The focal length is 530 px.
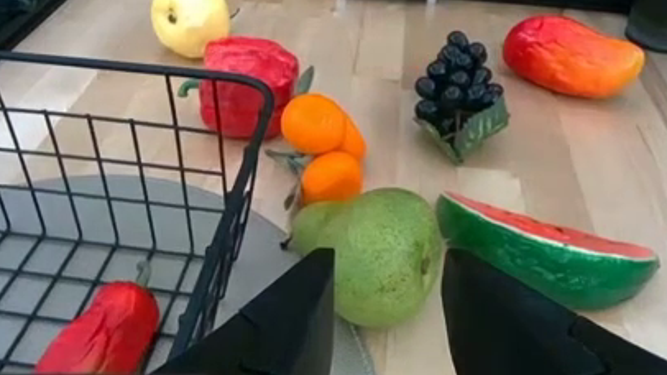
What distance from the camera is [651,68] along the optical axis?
56.5cm

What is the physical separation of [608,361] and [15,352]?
13.04 inches

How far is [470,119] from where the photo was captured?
417mm

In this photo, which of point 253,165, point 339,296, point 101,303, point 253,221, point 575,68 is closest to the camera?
point 253,165

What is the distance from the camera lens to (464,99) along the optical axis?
414 millimetres

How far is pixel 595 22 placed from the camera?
0.637 metres

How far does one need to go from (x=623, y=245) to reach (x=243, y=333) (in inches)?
13.15

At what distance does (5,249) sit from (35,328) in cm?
7.4

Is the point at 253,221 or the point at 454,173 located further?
the point at 454,173

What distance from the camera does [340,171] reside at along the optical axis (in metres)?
0.358

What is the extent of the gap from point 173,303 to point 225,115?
0.156m

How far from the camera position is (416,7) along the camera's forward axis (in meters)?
0.659

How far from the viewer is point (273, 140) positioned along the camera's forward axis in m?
0.457

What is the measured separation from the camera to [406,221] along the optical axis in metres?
0.290

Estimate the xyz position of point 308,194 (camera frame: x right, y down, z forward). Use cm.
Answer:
(-1.7, 0.5, 36.2)

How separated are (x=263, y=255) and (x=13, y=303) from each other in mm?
156

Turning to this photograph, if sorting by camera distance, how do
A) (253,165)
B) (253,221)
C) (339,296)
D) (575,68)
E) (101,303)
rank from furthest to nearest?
(575,68)
(253,221)
(339,296)
(101,303)
(253,165)

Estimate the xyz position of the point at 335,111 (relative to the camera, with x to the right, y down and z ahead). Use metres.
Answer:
(0.002, -0.054, 0.375)

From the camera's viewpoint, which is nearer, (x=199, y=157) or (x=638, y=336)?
(x=638, y=336)

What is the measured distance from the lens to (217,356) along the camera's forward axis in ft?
0.206

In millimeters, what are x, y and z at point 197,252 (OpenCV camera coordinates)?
(-92, 44, 361)

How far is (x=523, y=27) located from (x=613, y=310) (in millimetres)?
299

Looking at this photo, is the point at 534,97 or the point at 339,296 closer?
the point at 339,296
